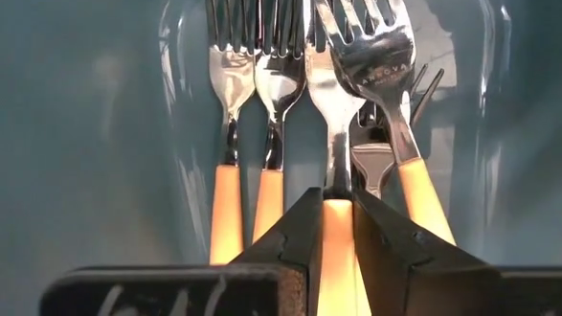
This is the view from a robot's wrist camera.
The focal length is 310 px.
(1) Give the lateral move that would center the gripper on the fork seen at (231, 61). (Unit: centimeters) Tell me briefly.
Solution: For the fork seen at (231, 61): 4.3 cm left.
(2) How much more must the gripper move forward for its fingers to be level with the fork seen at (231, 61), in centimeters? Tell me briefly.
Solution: 3.7 cm or so.
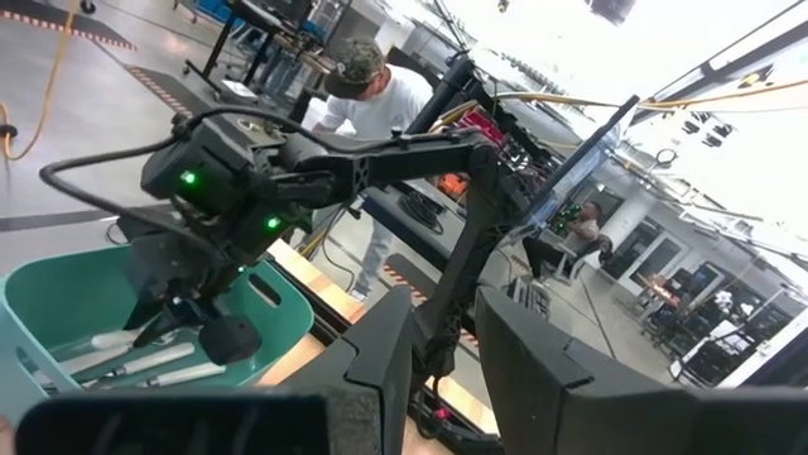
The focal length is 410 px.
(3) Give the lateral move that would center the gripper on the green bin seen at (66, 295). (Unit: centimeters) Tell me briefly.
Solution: For the green bin: 33.9 cm left.
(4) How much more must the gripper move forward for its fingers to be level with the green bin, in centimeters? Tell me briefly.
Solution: 24.6 cm or so.
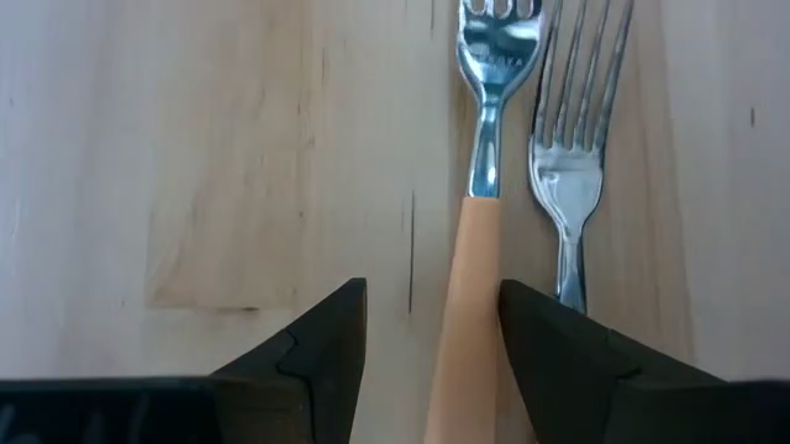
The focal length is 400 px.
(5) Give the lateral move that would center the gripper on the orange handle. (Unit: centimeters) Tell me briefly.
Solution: For the orange handle: 0.7 cm right.
